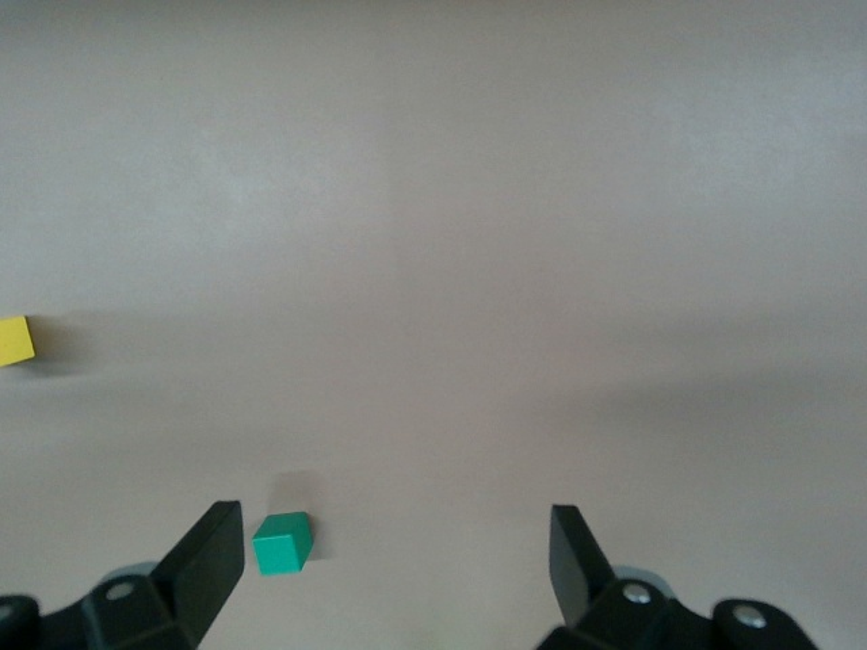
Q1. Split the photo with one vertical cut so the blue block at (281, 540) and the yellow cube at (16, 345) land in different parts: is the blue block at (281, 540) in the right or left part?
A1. right

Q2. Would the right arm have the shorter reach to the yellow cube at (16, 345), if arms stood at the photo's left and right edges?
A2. no

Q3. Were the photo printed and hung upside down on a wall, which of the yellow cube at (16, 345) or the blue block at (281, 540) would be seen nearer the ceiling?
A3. the blue block

